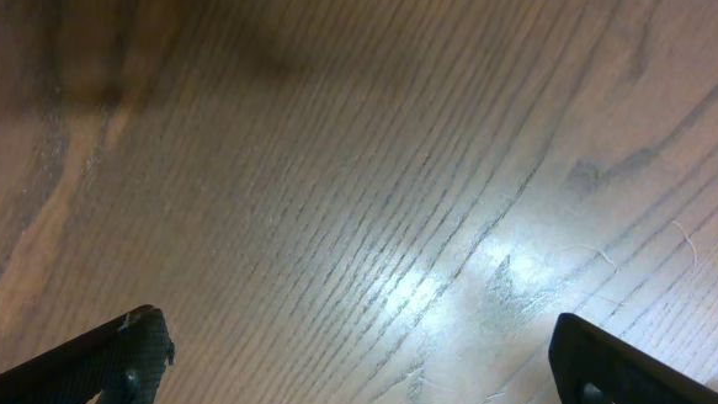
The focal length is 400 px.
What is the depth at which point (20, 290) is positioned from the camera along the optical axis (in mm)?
175

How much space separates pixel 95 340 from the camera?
73 mm

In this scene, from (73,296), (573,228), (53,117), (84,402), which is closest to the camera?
(84,402)

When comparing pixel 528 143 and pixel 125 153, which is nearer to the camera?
pixel 125 153

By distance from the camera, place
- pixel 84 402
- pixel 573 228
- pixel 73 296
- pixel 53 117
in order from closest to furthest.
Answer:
pixel 84 402, pixel 53 117, pixel 73 296, pixel 573 228

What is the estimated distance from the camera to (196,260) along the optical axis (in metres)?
0.181

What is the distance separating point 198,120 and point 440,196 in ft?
0.364

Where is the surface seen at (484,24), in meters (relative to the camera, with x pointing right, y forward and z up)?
(0.053, 0.166, 0.074)

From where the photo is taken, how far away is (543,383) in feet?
0.755

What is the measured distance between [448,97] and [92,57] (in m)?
0.144

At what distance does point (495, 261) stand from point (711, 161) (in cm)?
11.9

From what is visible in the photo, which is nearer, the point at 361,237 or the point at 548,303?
the point at 361,237

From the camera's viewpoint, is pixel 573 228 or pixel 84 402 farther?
pixel 573 228

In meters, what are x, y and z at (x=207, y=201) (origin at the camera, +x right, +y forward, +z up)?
(-0.066, 0.173, 0.000)

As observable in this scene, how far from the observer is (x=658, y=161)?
0.644ft

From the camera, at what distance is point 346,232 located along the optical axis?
186 mm

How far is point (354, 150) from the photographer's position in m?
0.175

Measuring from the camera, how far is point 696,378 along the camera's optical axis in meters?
0.244

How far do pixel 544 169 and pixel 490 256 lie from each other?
0.049m

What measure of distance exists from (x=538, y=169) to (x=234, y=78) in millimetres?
143

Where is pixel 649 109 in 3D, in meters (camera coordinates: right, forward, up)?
(0.137, 0.187, 0.044)

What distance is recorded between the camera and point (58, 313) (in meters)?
0.180

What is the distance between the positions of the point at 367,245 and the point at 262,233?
0.049m
